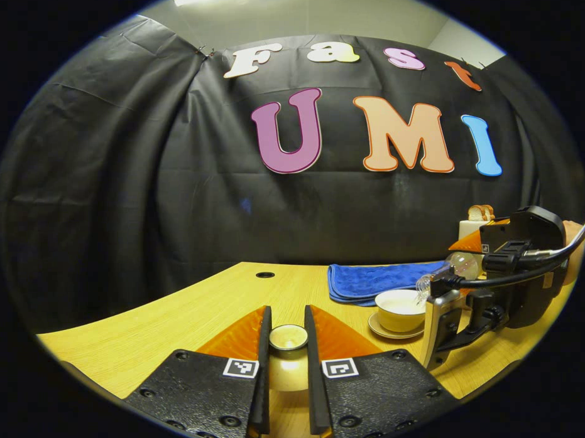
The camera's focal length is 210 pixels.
distant one of the surface at 154,101, the folded blue towel at 374,280	the surface at 154,101
the surface at 196,275 vs the wooden table at 169,324 farther	the surface at 196,275
the surface at 335,115 distance from lens	59.8 cm
the surface at 354,110 depth (from camera)	58.1 cm
camera-to-surface at 404,245 distance	57.8 cm
viewer distance to the surface at 345,320	26.8 cm
